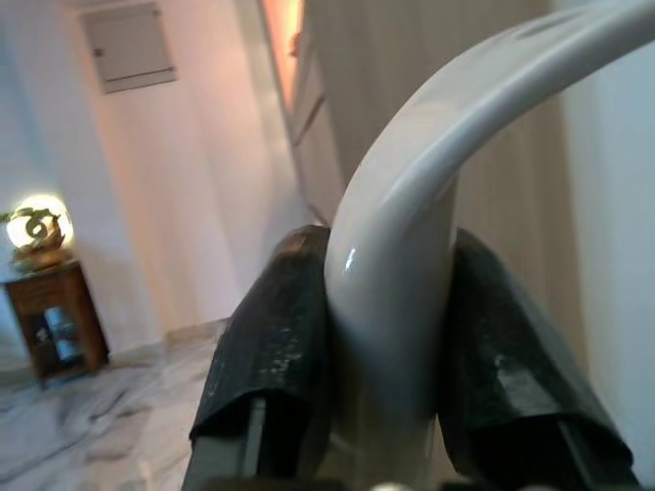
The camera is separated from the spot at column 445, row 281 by 2.5 inches.
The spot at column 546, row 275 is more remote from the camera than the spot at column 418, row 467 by 29.9 inches.
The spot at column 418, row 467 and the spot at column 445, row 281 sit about 1.5 inches from each other.
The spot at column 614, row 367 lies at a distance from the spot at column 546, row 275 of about 8.2 inches.
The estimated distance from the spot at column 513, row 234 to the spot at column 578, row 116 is 9.5 inches.
